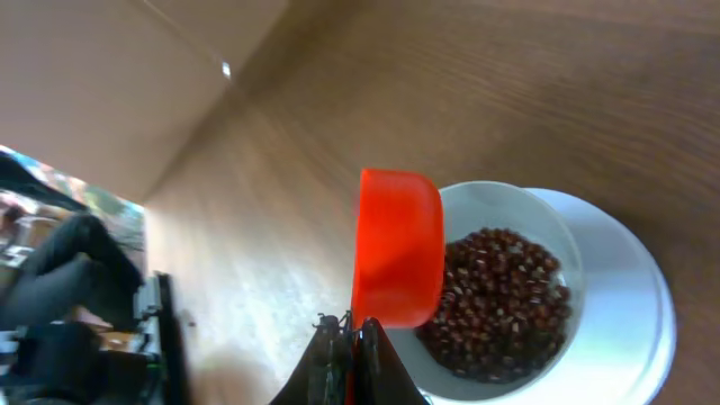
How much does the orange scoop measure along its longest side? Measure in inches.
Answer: Estimated 1.9 in.
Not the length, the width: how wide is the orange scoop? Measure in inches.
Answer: Something like 1.0 in.
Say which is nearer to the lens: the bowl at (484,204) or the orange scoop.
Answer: The orange scoop is closer to the camera.
